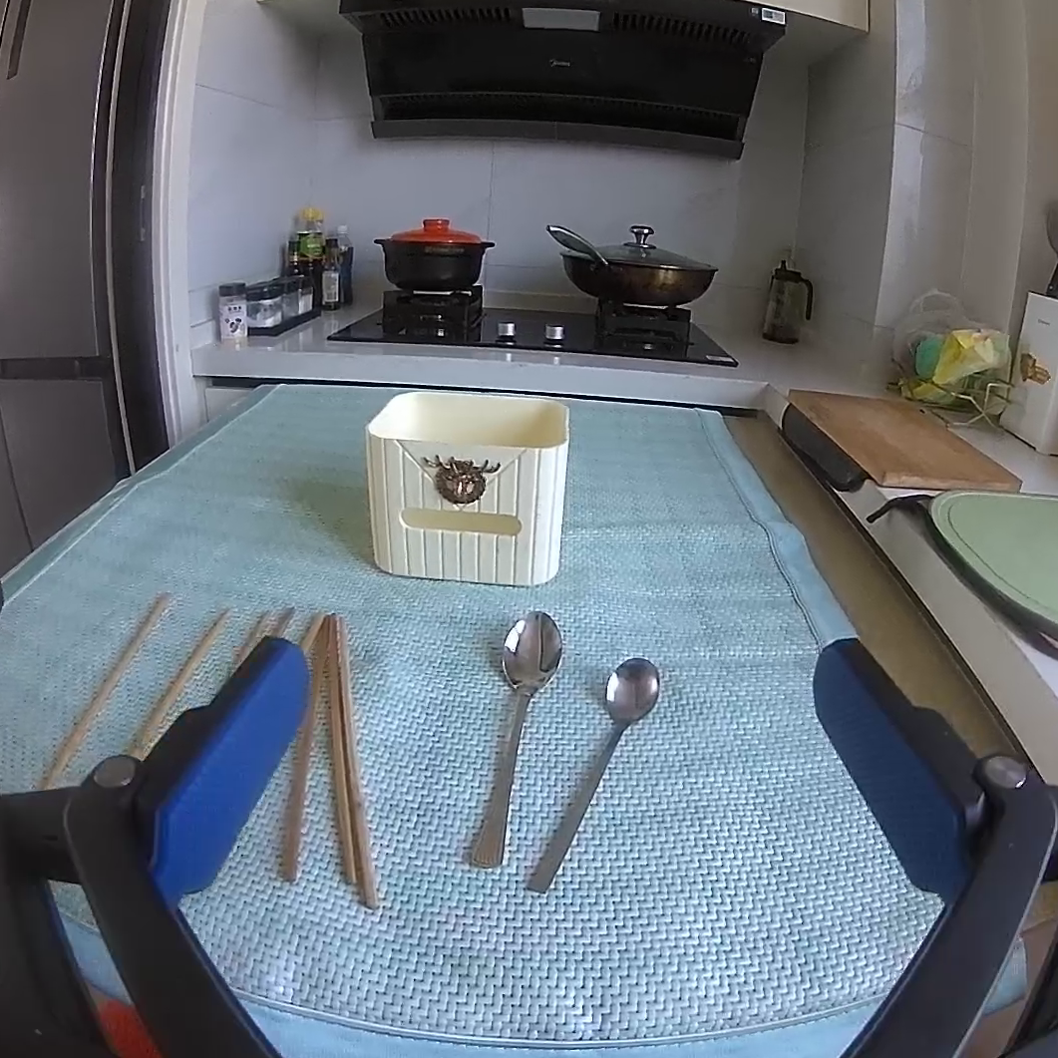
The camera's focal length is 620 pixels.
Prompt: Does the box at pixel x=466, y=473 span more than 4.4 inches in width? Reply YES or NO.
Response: YES

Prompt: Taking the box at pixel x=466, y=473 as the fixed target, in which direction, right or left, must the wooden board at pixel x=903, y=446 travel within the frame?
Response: left

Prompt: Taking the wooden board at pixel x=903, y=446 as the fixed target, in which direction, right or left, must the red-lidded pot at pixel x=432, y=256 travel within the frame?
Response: right

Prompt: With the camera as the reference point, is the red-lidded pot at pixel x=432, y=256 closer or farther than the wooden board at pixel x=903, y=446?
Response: farther

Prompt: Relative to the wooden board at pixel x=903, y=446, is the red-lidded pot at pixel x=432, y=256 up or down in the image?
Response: up

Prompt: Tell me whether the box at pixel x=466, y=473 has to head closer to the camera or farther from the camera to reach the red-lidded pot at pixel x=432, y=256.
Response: farther

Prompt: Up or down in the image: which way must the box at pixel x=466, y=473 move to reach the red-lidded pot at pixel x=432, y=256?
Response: up

